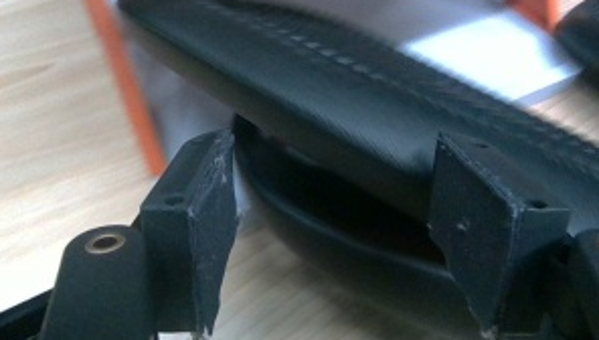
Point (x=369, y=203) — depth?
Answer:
13.4 centimeters
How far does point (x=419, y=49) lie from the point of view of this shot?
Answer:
24.4 centimeters
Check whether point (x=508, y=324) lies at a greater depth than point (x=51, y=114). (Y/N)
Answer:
N
